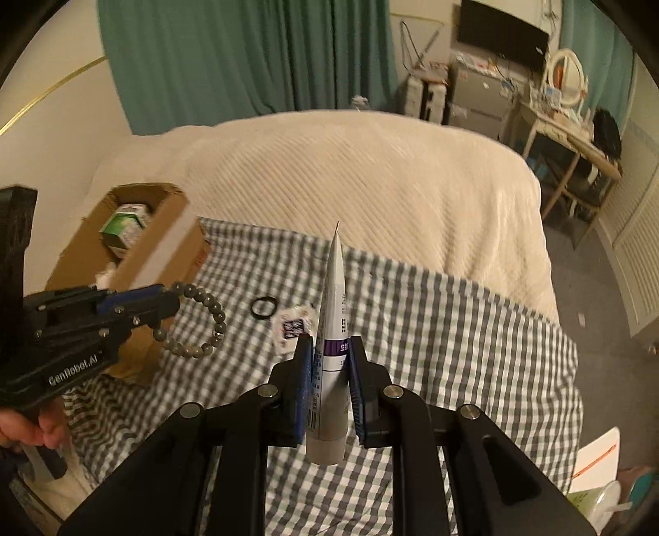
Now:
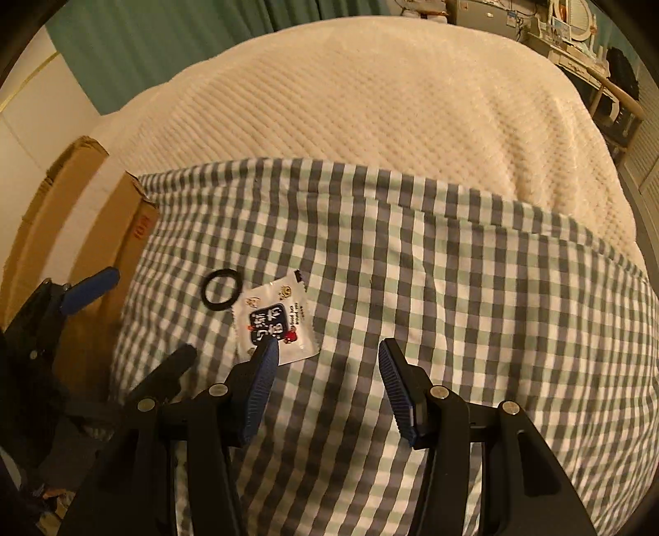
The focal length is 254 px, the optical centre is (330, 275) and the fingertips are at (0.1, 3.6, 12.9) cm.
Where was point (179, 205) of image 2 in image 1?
[230, 249]
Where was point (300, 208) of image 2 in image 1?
[314, 268]
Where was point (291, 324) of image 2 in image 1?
[307, 329]
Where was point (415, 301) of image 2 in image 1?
[372, 323]
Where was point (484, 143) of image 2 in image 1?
[429, 235]
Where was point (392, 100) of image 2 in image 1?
[375, 202]
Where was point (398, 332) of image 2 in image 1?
[361, 337]
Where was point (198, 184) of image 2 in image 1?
[247, 239]
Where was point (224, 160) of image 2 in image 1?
[266, 226]
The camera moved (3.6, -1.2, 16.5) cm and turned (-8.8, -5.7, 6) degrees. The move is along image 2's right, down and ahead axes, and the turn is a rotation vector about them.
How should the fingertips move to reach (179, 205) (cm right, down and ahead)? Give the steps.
Same point in image 1: (230, 249)
Lens distortion: too large to triangulate
Estimated depth ≈ 24.0 cm
Right of the camera ≈ -16.8 cm
Down from the camera ≈ -7.8 cm
From the fingertips = (right, down, depth) - fingertips = (-16.8, -7.8, 24.0) - (0.1, 3.6, 12.9) = (-16.9, -11.4, 11.1) cm
Would the fingertips close on that exact spot? no
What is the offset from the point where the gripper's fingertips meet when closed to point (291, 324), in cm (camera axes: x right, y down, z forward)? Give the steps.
Same point in image 1: (307, 329)
Lens distortion: small
Corrected for the turn = (307, 329) rotated by (8.8, 5.7, -6) degrees = (336, 290)
Shift in x = 336 - 291 = 45 px
Pixels from centre = 336 - 330 = 6 px
Depth = (focal length · move right - pixels from centre · move ahead) / shift = (254 · 3.6 - 6 · 16.5) / 45 = (914.4 - 99) / 45 = 815.4 / 45 = 18.1 cm
Right of the camera = (x - centre x) · depth / focal length = (291 - 330) · 18.1 / 254 = -2.8 cm
Down from the camera = (y - centre y) · depth / focal length = (324 - 275) · 18.1 / 254 = 3.5 cm
From the fingertips = (right, down, depth) - fingertips = (-2.8, 3.5, 18.1) - (0.1, 3.6, 12.9) = (-2.9, -0.1, 5.2) cm
Would the fingertips close on that exact spot? no
